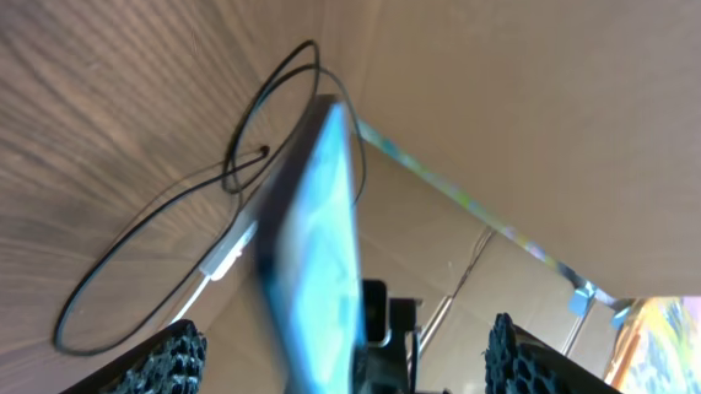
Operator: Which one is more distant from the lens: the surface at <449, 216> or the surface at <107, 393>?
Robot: the surface at <449, 216>
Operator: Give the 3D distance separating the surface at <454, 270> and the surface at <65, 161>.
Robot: 92.4 cm
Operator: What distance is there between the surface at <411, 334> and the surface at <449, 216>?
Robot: 79.6 cm
